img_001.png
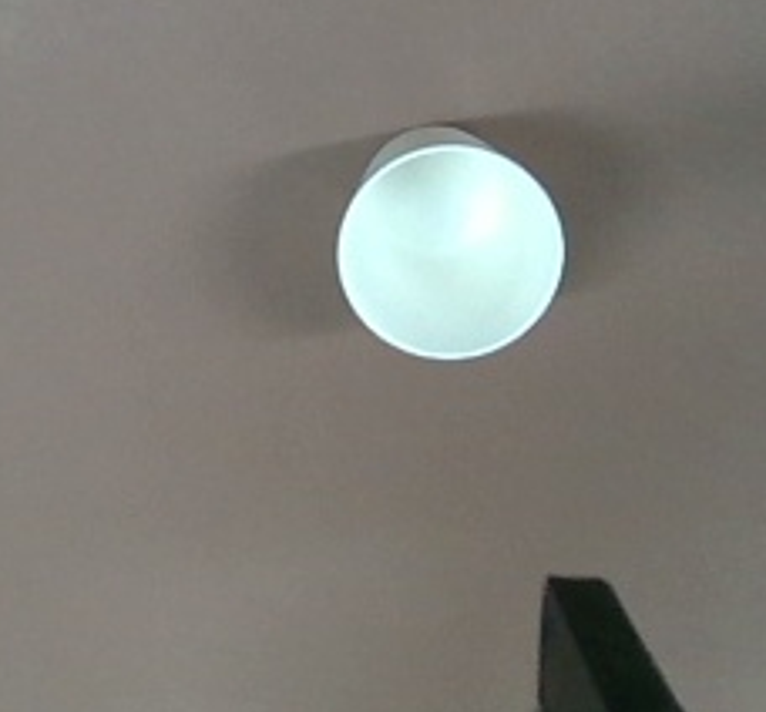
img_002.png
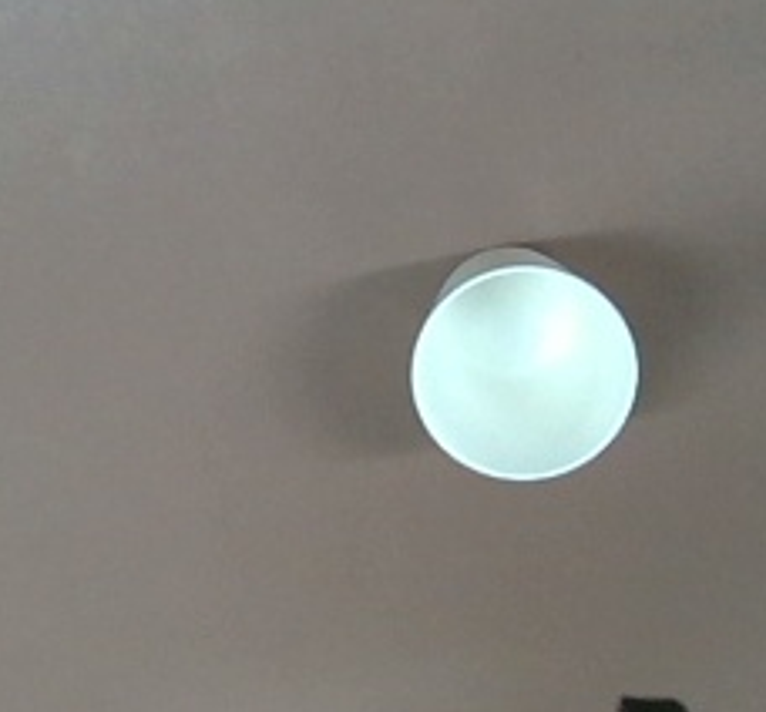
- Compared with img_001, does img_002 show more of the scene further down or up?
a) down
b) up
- b) up
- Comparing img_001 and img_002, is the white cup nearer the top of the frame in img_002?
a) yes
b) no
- b) no
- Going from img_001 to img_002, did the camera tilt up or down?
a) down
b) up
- b) up
